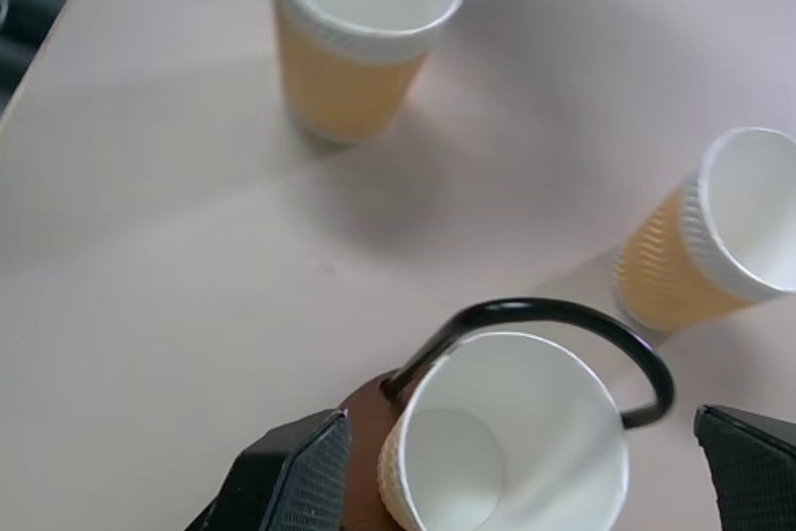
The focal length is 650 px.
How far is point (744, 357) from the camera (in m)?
0.349
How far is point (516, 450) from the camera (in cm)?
27.2
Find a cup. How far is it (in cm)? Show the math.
Pixel: (751, 232)
Opposite edges: (703, 157), (745, 305)
Span in pixels = sqrt((745 - 703)**2 + (305 - 157)**2) = 154 px
Real span ~ 6.6 cm
Distance from the camera = focal length * real span / span in pixels = 650 * 6.6 / 154 = 27.9 cm
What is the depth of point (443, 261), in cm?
31.0
